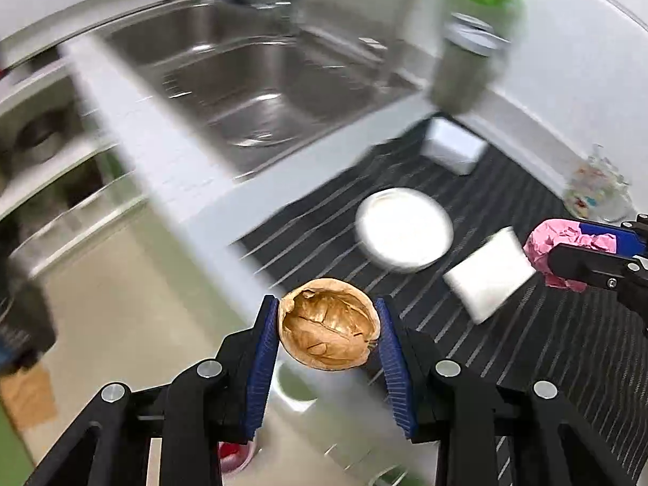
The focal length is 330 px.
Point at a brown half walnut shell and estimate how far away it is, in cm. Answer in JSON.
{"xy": [331, 331], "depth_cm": 11.4}
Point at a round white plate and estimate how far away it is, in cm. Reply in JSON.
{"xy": [403, 229], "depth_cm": 34.3}
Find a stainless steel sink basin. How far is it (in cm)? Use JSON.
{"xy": [266, 89], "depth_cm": 68.9}
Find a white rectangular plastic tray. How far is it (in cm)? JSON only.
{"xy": [453, 145], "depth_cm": 40.6}
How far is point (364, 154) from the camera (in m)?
0.408
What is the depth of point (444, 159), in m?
0.427
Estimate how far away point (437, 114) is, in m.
0.526
